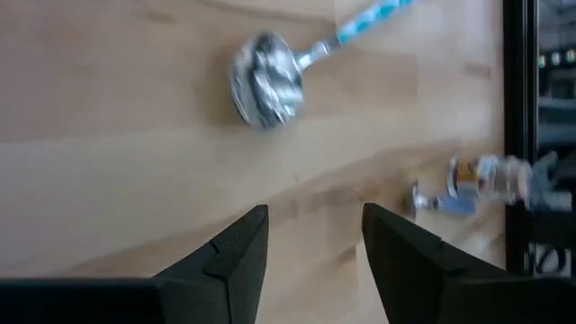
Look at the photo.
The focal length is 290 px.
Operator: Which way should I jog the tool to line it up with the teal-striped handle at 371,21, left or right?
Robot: Right.
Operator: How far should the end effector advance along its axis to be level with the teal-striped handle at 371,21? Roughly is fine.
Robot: ~11 cm.
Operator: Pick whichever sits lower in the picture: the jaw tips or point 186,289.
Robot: Point 186,289.
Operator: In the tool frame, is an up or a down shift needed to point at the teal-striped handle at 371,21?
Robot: Up.
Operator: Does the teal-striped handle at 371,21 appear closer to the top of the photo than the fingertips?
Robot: Yes.
